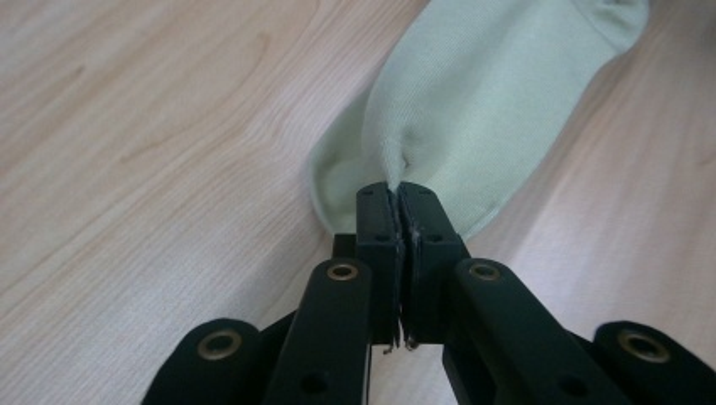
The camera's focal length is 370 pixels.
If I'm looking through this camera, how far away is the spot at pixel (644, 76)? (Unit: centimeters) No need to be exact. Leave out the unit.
20
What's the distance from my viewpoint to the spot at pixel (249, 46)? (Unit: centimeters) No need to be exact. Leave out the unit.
20
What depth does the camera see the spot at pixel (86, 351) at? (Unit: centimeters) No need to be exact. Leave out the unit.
14
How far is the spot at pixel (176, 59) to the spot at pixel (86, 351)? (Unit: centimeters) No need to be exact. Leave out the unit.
14
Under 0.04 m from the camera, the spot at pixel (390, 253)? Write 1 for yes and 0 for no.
0
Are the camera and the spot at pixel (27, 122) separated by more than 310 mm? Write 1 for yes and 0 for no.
0
